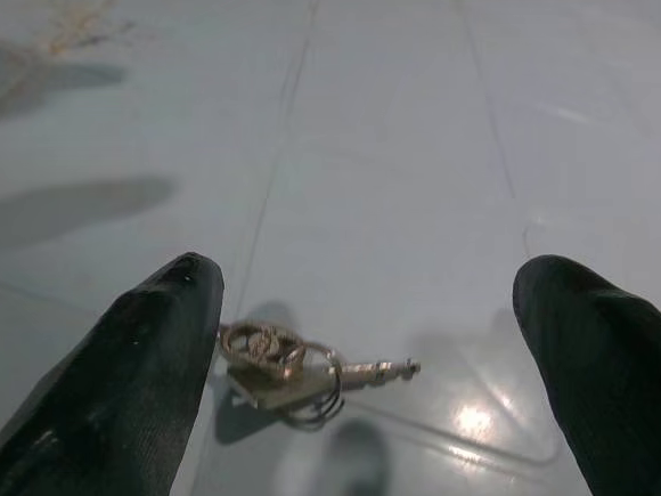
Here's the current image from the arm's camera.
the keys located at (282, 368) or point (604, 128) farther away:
point (604, 128)
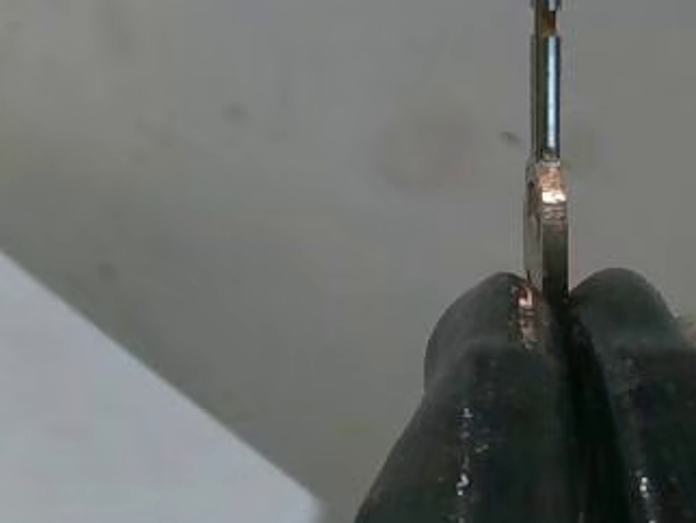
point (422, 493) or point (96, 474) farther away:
point (96, 474)
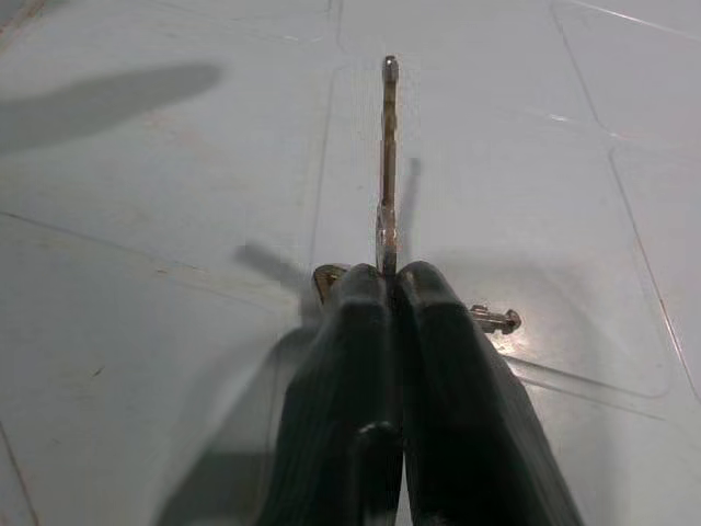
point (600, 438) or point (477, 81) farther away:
point (477, 81)
